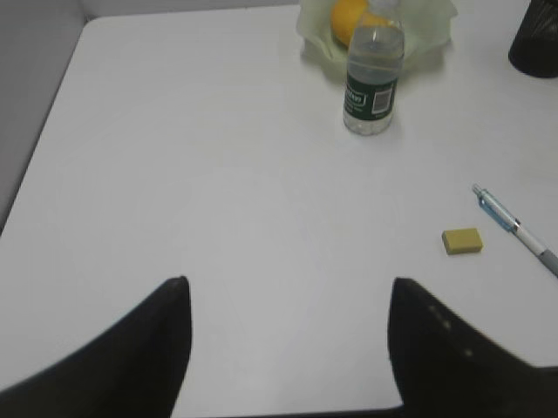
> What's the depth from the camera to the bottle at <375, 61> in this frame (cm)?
Roughly 44.0 cm.
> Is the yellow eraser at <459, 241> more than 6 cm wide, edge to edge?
No.
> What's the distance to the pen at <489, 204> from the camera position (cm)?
The pen at <489, 204> sits about 44.3 cm away.
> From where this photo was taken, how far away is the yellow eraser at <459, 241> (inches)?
It's about 16.4 in away.
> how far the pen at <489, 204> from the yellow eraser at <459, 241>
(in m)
0.061 m or so.
